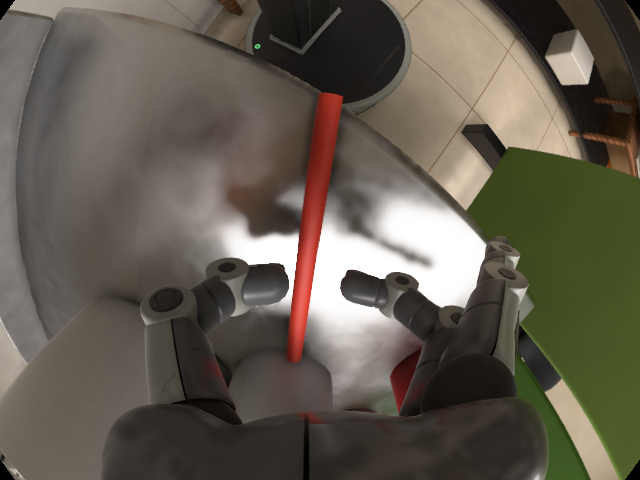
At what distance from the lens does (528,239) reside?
0.551 m

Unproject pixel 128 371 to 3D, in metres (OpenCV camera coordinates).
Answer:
(-0.162, 0.111, 0.128)

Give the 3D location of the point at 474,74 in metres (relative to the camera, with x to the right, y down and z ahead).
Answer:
(0.800, -0.857, 0.807)

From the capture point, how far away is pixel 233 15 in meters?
0.696

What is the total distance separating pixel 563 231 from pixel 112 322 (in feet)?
3.218

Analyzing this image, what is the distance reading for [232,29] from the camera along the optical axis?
73.1 cm

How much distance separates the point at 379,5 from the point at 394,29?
0.388 ft

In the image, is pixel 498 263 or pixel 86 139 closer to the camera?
pixel 498 263

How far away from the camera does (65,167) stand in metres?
0.137

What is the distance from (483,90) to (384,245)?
1.311 metres

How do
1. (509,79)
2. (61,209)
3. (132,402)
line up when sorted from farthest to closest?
(509,79), (61,209), (132,402)

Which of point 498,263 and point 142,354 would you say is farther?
point 142,354

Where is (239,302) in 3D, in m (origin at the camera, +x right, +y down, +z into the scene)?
(-0.045, 0.035, 0.122)

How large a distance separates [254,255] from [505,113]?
1.476m

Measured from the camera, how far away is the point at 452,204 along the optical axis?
0.543ft

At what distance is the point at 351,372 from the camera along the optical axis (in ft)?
0.794

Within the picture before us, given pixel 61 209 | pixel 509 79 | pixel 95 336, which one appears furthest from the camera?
pixel 509 79

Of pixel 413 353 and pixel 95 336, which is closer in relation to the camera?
pixel 95 336

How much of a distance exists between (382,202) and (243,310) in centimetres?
11.8

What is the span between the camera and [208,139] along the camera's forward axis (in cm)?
14.3

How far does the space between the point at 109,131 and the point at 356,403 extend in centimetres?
43.4

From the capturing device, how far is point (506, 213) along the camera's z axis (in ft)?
2.245

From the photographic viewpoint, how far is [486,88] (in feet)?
2.728
